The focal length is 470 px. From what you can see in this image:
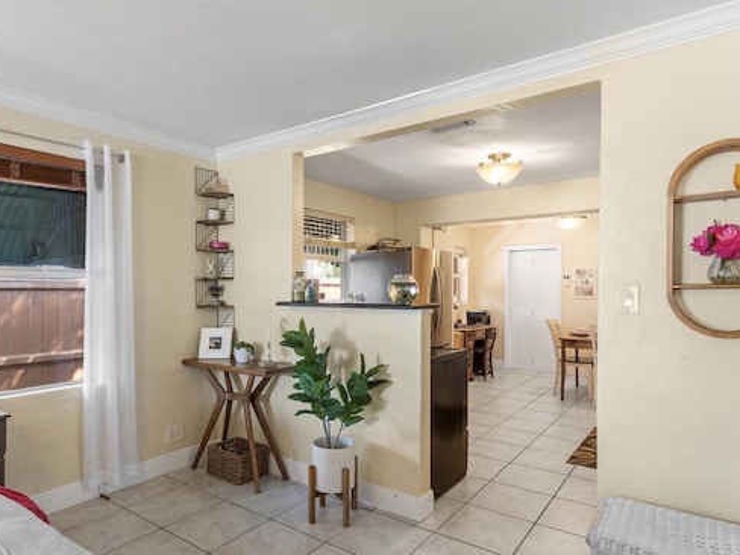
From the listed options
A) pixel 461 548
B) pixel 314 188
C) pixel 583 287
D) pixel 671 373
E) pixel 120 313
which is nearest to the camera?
pixel 671 373

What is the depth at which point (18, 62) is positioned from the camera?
7.96 ft

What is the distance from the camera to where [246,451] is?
3555 mm

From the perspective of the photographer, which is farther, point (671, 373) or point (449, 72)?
point (449, 72)

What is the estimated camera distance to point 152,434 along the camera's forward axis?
137 inches

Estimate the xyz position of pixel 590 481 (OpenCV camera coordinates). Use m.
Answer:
(1.57, 1.44, 3.28)

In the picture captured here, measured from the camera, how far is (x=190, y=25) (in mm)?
2051

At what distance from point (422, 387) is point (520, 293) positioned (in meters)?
5.44

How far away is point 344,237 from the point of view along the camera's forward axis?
18.3 feet

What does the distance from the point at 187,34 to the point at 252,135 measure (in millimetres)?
1405

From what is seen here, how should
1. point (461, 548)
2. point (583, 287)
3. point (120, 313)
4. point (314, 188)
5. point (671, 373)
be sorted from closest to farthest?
point (671, 373) < point (461, 548) < point (120, 313) < point (314, 188) < point (583, 287)

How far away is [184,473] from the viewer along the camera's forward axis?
3513 mm

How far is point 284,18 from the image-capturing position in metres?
2.00

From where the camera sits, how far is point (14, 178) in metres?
2.87

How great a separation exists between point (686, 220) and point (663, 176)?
22 cm

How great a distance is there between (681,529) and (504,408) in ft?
11.4

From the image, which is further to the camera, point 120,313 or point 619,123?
point 120,313

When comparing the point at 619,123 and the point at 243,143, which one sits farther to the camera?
the point at 243,143

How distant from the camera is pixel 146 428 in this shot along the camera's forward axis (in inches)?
136

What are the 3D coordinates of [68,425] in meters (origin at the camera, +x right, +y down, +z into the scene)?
(-1.95, 0.96, 3.08)

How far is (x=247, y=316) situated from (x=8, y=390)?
5.06 feet

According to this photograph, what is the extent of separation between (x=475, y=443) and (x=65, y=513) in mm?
3035

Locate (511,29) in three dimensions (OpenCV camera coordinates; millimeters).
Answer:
(629, -1099, 2060)
